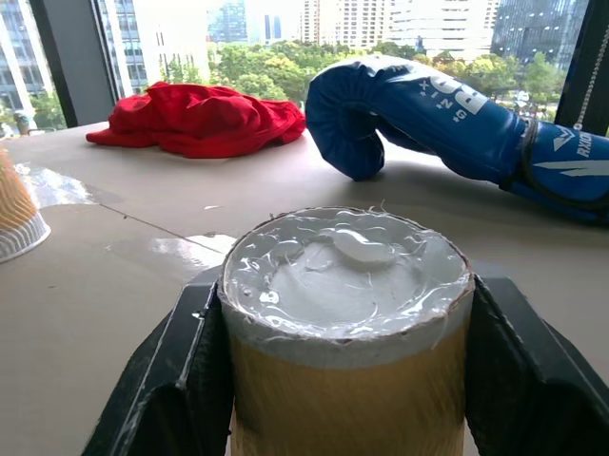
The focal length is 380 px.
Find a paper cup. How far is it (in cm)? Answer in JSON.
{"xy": [347, 301], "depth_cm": 7.0}
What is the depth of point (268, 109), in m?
0.46
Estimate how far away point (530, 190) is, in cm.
27.6
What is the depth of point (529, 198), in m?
0.28
